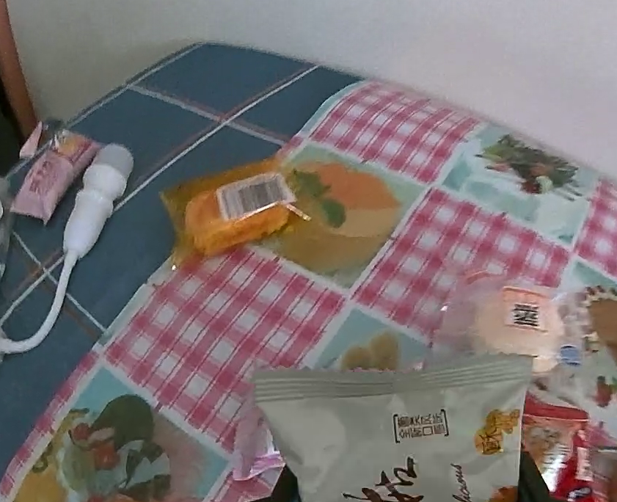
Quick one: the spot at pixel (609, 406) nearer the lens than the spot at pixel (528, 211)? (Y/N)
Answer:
Y.
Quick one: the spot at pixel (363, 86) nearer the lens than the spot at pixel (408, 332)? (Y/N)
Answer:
N.
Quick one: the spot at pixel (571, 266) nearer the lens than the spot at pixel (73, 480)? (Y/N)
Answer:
N.
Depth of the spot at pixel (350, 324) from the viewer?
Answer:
277 millimetres.
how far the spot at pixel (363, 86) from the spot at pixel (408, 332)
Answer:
273 millimetres.
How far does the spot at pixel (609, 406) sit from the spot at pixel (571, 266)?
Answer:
110 millimetres.
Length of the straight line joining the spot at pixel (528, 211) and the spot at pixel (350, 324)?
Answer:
168 millimetres.
